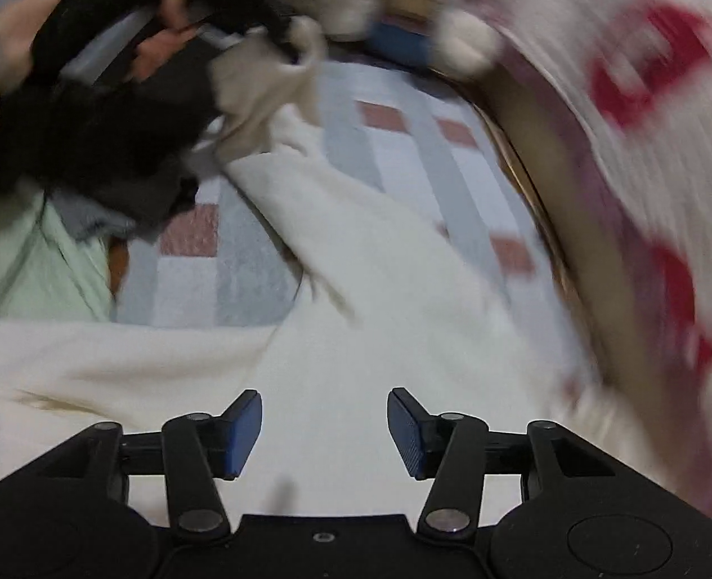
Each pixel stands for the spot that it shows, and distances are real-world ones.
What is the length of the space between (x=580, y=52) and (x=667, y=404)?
1.722 ft

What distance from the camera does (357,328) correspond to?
0.36m

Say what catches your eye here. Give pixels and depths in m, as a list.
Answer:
- pale green garment (41,262): 0.288 m
- sleeve (356,230): 0.394 m
- cream fleece zip jacket (338,364): 0.344 m
- checked bed cover (407,161): 0.535 m

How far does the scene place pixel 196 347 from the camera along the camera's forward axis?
0.30 m

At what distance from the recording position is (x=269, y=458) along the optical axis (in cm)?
28.5

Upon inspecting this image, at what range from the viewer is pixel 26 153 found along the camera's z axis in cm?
29.2

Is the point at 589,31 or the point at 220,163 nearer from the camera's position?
the point at 220,163

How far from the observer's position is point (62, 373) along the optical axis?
0.723 feet

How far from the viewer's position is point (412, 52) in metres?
0.67

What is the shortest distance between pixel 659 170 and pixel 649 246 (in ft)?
0.31

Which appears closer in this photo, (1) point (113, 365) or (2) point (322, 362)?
(1) point (113, 365)

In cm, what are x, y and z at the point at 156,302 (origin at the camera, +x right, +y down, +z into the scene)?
(-16.7, 1.0, 32.5)

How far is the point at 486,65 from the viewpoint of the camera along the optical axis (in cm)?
60.8

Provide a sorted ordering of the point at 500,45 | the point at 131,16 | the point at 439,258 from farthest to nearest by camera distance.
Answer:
the point at 500,45
the point at 439,258
the point at 131,16

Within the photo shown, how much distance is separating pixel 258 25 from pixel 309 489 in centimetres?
36.2

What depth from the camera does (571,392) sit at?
1.395 feet

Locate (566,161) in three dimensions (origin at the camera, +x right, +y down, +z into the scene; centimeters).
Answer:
(32.8, -19.9, 57.4)

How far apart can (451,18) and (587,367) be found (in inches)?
22.02
